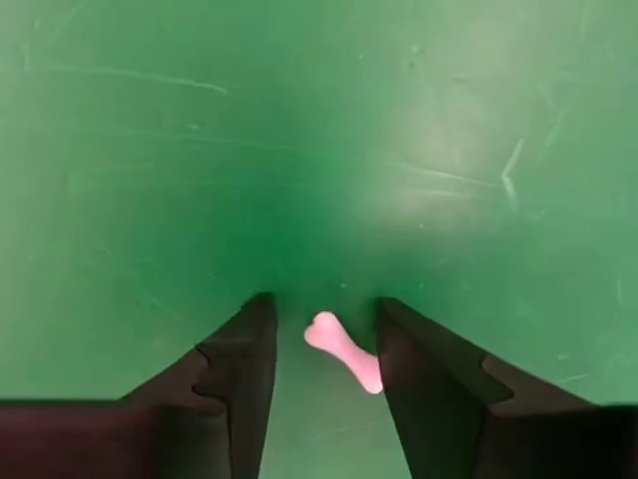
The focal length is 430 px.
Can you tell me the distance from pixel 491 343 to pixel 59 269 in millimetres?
118

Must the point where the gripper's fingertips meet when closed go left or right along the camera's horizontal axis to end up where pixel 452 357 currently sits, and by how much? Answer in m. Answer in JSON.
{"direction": "right", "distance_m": 0.021}

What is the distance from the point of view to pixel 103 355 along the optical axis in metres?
0.112

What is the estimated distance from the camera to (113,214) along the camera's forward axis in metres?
0.106

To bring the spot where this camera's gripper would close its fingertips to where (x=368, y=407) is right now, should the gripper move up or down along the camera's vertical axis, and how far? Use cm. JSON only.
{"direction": "down", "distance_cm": 2.9}

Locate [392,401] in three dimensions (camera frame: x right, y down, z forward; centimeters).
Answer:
(1.5, 3.4, 9.3)

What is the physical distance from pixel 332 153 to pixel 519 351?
7.7cm

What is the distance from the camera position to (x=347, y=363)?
0.117 m

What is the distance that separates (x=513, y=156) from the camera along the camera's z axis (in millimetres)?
115

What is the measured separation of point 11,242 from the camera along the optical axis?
10.3 cm

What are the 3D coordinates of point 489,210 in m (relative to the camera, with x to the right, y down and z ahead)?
(0.045, -0.008, 0.117)

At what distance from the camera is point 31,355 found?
110 mm

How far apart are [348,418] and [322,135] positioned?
79 millimetres

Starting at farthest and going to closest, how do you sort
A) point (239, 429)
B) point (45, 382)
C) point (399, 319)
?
point (45, 382)
point (399, 319)
point (239, 429)

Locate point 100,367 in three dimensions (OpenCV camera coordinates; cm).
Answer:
(-6.0, 3.5, 11.3)

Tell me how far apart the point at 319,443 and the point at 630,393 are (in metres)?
0.091

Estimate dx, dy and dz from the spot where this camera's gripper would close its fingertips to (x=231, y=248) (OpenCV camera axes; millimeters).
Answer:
(-24, -17, 0)

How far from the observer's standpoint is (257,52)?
103 millimetres

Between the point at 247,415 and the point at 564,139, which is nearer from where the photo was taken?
the point at 247,415

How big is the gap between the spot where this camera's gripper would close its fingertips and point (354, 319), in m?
0.011

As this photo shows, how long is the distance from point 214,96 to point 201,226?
3.2 cm

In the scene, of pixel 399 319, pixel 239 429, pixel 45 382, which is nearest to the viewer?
pixel 239 429

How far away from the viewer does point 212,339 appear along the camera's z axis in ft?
0.254

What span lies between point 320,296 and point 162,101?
0.207 ft

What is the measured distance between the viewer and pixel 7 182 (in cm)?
10.0

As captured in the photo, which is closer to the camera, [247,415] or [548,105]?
[247,415]
